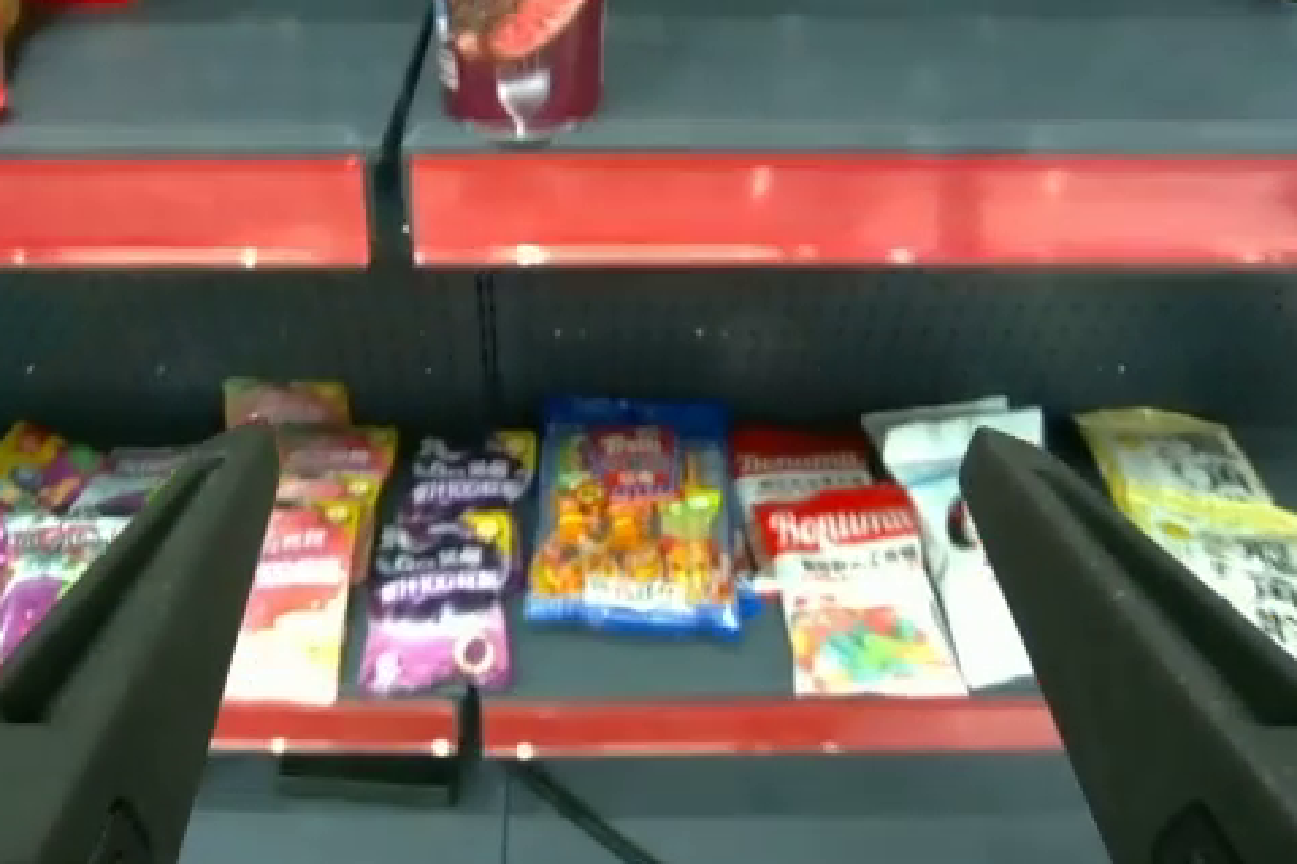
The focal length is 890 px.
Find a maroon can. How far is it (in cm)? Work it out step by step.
Position in the image: (521, 36)
Endpoints: (440, 66), (602, 66)
Size in pixels = 602 - 440 = 162 px
Actual size: about 6.1 cm
Distance from the camera = focal length * actual size / size in pixels = 890 * 6.1 / 162 = 33.5 cm
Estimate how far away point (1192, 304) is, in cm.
72.5
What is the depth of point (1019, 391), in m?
0.79
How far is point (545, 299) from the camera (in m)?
0.71
